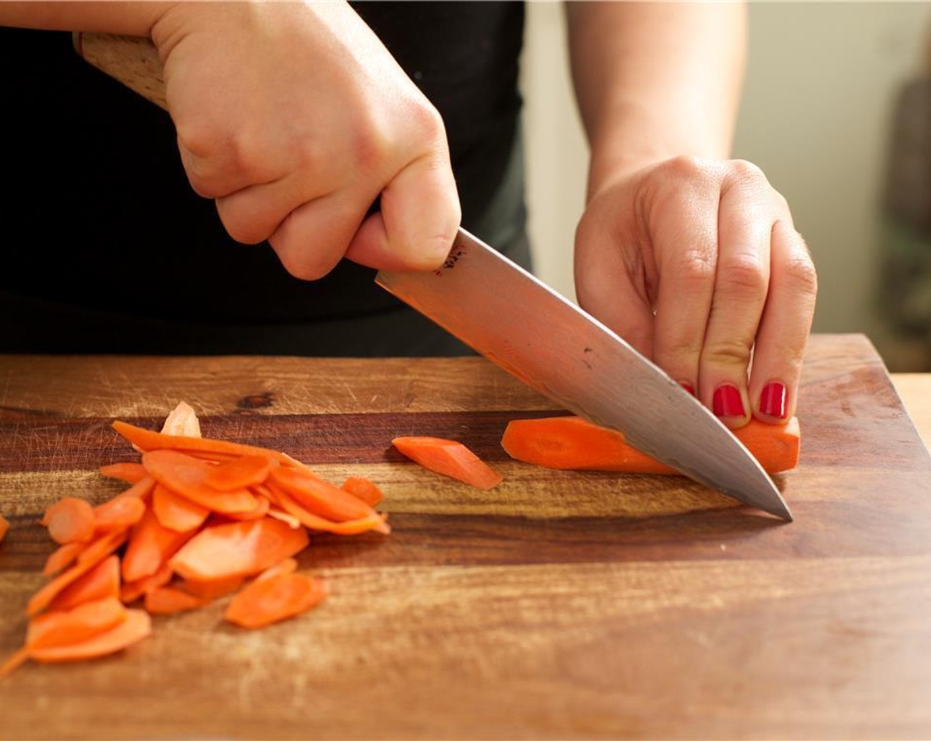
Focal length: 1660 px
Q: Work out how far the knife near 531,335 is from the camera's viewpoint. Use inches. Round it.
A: 21
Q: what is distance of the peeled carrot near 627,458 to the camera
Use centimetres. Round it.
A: 54
